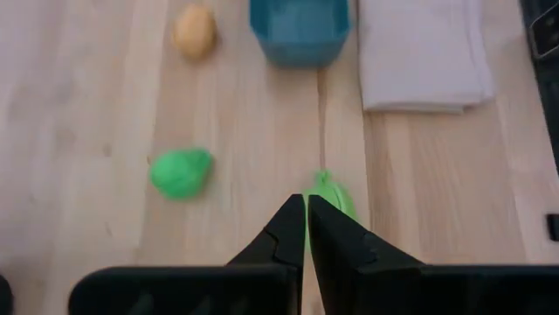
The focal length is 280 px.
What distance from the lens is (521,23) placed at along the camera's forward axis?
0.317 metres

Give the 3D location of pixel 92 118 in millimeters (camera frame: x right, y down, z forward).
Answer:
(-220, -48, 325)

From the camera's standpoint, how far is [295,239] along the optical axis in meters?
0.070

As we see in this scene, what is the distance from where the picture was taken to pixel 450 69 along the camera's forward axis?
29.6 centimetres

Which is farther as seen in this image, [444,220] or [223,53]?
[223,53]

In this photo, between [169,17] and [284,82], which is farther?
[169,17]

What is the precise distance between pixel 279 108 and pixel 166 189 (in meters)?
0.144

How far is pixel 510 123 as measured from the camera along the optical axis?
0.952 ft

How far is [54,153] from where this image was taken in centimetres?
31.7

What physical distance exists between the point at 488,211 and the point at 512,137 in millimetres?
82

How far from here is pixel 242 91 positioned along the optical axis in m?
0.320

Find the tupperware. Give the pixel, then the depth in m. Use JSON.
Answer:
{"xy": [300, 31], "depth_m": 0.324}

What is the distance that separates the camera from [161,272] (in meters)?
0.035

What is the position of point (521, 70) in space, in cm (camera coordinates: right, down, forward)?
(26.0, -9.7, 30.3)

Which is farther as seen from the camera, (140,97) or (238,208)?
(140,97)

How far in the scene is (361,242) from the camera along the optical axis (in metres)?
0.068

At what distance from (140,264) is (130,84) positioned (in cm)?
20.4

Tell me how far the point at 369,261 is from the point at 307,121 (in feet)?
0.837

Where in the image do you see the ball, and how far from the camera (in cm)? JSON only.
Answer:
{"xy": [181, 171], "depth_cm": 26.0}
